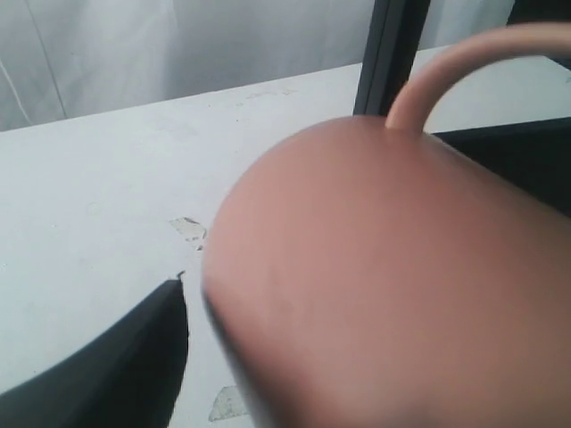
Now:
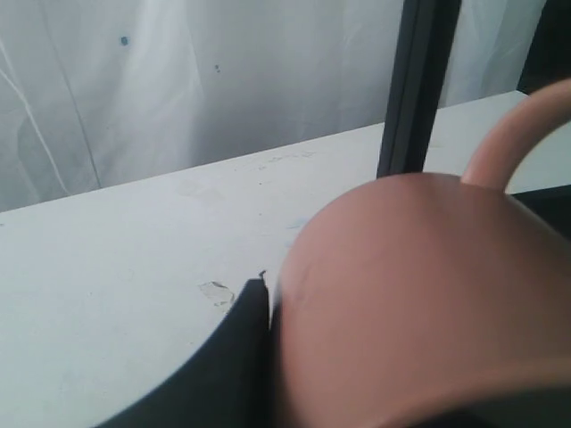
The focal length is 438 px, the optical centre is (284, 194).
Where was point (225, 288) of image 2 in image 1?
[197, 224]
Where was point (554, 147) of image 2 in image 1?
[538, 93]
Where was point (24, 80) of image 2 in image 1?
out of view
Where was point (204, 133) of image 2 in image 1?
[178, 64]
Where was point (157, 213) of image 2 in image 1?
[127, 147]
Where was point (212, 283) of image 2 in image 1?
[184, 218]
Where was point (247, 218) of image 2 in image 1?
[222, 156]
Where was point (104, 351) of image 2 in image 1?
[70, 284]
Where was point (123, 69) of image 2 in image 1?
out of view
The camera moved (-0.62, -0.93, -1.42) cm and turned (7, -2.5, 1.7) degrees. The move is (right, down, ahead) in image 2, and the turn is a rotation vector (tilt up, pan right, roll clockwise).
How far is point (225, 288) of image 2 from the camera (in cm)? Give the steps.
Same point in image 1: (197, 224)
Lens distortion: small
With the camera's turn undone = (197, 224) rotated by (-7, 2.5, -1.7) degrees = (217, 280)
Disparity in x = 217 - 225 = -8 px, too small to triangulate
Estimated depth ~ 44.2 cm
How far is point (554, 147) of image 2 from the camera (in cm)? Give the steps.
Same point in image 1: (538, 93)
Lens distortion: small
With the camera's turn undone = (538, 93) rotated by (-7, 2.5, -1.7) degrees = (556, 138)
Disparity in y = 138 - 147 = -9 px, too small to triangulate
Estimated depth ~ 66.8 cm
